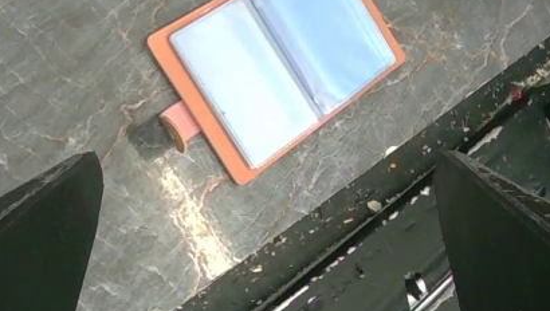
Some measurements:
- What's the spatial distance between the table @ (267, 173) and the black rail @ (382, 262), in millimeters?
= 101
- Would you say the table @ (267, 173) sits under 890 mm away from the camera? Return a boolean.
= true
- For the black rail @ (382, 262) and the point at (47, 160), which is farther from the camera?
= black rail @ (382, 262)
- What is the true 3D distance from the point at (48, 73) to the point at (345, 123), in millimeters?
= 190
